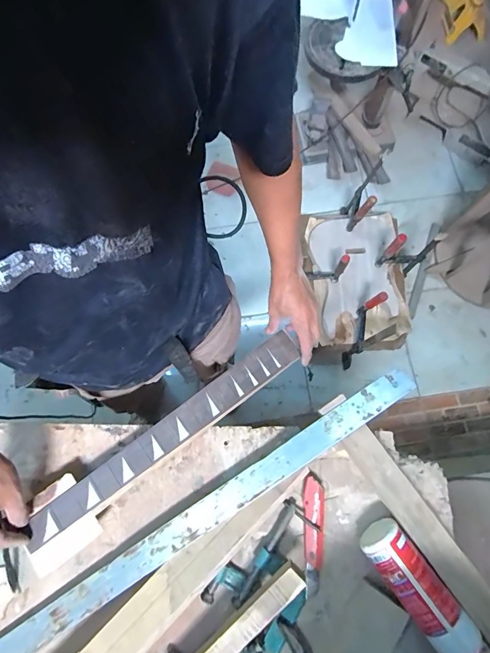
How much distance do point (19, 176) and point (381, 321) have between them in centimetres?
121.5

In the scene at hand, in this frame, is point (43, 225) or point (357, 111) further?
point (357, 111)

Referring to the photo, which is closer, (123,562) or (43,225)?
(43,225)

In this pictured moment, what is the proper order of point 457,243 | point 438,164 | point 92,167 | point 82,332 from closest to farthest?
point 92,167 < point 82,332 < point 457,243 < point 438,164

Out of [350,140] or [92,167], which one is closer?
[92,167]

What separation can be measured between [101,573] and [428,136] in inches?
73.36

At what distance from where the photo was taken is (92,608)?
0.516 metres

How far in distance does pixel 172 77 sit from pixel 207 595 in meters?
0.636

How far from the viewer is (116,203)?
21.3 centimetres

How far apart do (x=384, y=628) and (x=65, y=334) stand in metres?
0.585

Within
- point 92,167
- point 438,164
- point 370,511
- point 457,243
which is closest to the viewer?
point 92,167

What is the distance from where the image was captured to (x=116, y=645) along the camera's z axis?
47.7 cm

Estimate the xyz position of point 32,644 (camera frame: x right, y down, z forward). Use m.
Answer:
(-0.301, 0.450, 0.508)

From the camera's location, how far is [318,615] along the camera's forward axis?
1.798ft

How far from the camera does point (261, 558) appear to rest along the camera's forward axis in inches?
21.32

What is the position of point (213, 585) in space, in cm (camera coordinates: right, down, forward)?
(-4.7, 39.1, 54.3)

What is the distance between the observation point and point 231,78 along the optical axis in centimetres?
21.4

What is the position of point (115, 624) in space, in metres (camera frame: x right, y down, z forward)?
(-0.176, 0.408, 0.492)

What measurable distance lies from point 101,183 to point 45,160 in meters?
0.030

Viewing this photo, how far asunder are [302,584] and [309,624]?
124 mm

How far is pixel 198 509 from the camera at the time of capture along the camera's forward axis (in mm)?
548

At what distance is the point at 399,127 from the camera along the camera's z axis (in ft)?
5.152

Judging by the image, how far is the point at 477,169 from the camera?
4.865ft
